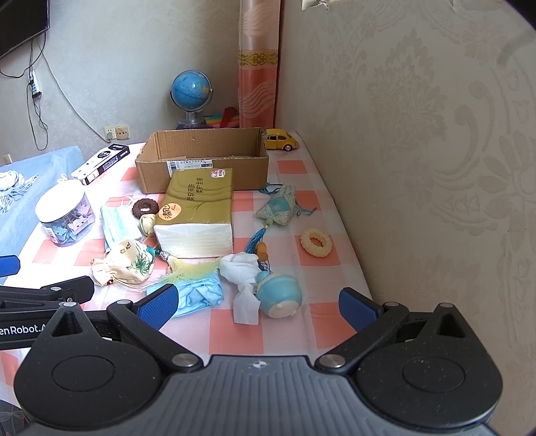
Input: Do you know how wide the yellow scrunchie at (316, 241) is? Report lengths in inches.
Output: 1.9 inches.
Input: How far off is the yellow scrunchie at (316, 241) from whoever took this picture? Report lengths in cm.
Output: 34.6 centimeters.
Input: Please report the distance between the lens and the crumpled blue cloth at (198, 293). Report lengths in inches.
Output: 9.8 inches.
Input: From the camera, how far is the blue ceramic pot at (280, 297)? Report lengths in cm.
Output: 23.5 centimeters.
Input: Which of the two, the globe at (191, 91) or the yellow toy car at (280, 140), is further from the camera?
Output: The globe.
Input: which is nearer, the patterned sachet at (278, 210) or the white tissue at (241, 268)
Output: The white tissue.
